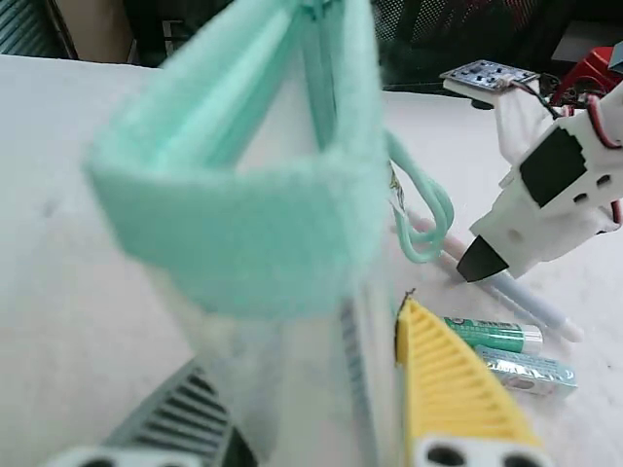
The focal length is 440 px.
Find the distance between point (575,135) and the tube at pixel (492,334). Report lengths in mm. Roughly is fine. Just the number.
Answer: 123
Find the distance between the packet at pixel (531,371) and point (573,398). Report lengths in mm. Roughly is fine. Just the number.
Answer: 28
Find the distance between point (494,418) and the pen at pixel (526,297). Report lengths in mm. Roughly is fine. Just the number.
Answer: 221
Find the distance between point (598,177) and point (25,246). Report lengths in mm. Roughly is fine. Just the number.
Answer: 341
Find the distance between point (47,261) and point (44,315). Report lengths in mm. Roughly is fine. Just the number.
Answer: 43
